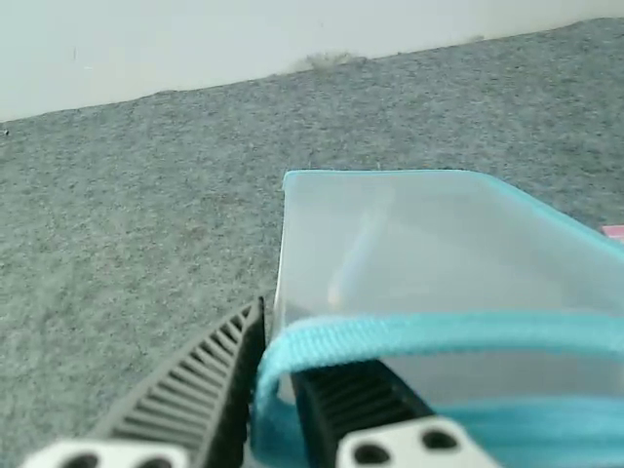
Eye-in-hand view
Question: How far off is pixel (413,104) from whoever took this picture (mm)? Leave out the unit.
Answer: 371

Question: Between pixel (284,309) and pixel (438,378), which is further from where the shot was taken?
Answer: pixel (284,309)

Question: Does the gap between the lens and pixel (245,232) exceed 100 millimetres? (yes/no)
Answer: yes

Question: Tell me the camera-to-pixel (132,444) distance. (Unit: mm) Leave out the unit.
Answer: 73

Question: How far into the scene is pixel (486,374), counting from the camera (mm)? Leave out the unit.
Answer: 183

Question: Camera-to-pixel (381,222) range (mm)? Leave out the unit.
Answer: 249

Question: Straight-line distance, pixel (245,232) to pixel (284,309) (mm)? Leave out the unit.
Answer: 83

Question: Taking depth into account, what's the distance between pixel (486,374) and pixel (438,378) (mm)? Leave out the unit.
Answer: 20

